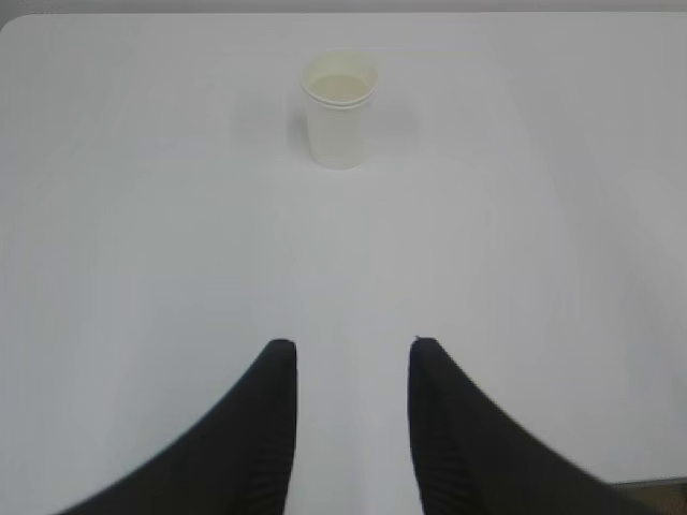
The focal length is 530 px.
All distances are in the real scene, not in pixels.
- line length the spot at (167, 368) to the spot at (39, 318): 10.8 centimeters
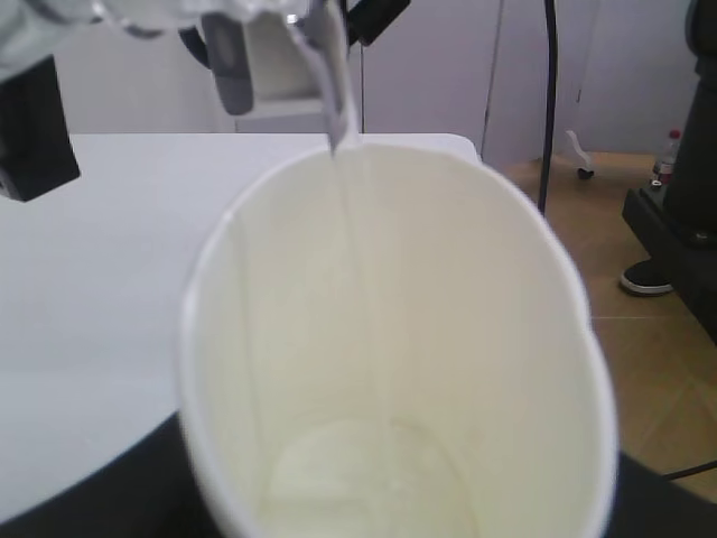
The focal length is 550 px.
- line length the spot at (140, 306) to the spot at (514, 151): 164.3 centimeters
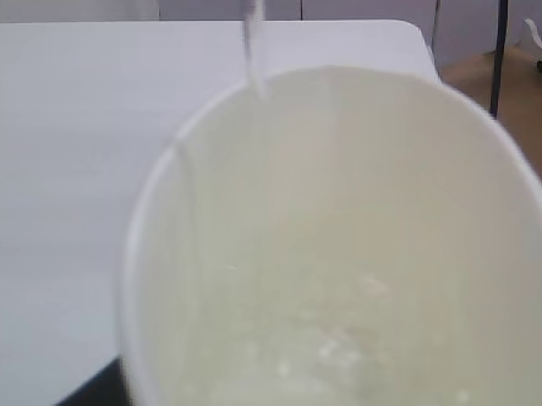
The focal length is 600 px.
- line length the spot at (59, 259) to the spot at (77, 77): 20.2 centimeters
